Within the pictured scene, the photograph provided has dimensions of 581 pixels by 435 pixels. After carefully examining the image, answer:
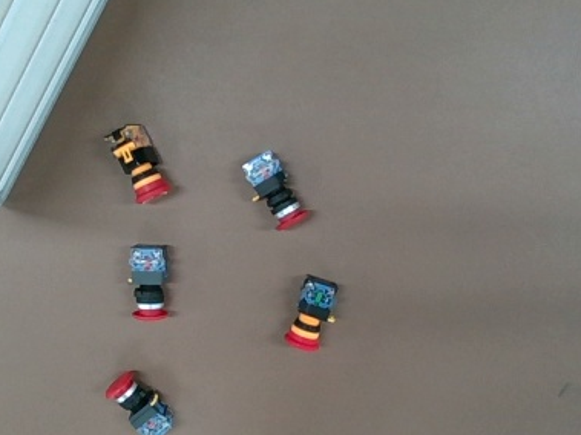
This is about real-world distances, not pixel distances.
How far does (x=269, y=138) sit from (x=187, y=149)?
0.085 meters

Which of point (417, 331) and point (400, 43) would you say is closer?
point (400, 43)

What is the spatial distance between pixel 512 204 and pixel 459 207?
0.057 metres

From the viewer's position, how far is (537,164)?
631 mm

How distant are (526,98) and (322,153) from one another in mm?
214

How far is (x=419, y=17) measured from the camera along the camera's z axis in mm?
609

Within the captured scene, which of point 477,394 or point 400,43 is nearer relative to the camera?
point 400,43

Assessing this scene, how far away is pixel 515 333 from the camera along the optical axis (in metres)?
0.654

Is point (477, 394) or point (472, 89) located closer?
point (472, 89)

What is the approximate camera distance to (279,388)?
2.153 feet

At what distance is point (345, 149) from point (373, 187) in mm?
49

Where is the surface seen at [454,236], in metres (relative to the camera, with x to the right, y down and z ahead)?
(0.174, 0.021, 0.638)

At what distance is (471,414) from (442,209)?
0.785 ft

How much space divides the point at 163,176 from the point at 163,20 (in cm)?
15.4

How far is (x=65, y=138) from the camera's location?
61.4 centimetres

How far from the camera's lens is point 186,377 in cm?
65.2

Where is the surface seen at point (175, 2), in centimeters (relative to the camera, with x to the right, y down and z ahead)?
(-11.4, -21.1, 60.0)

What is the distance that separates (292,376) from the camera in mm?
655

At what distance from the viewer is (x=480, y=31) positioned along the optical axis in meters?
0.612

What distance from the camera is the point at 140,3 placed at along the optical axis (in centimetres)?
59.9

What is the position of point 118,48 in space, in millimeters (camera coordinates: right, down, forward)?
(-172, -168, 604)
